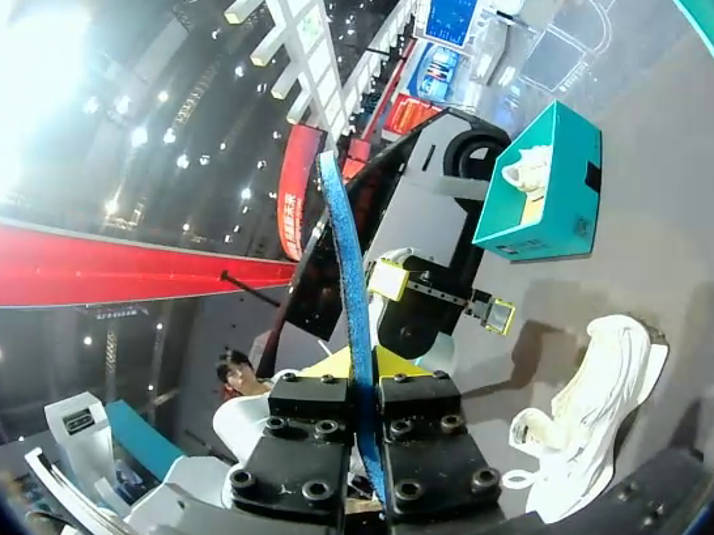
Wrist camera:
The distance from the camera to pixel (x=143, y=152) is 377.9 cm.
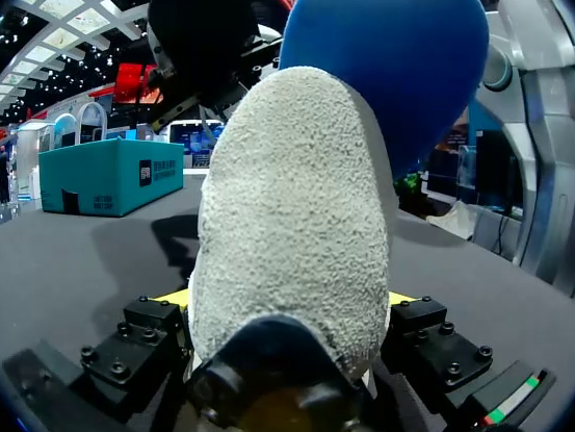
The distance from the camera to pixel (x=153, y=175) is 43.7 cm.
